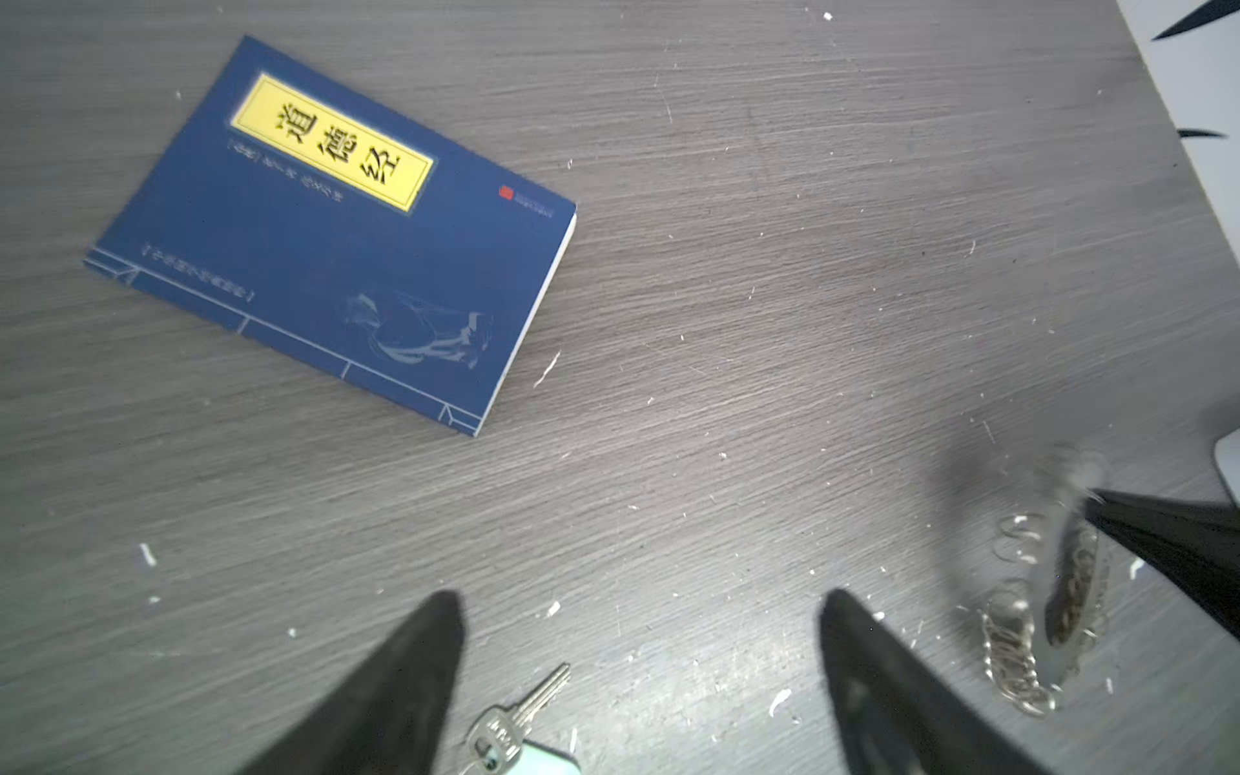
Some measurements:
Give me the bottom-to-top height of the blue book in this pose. around 0.8 in
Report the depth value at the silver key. around 8.0 in
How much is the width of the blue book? around 5.1 in
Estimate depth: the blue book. around 8.5 in
